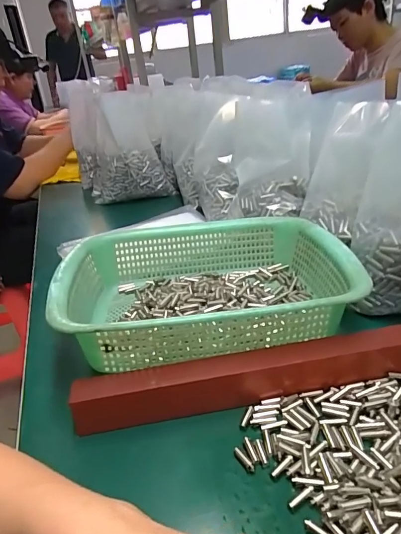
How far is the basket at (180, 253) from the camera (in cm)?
43.7
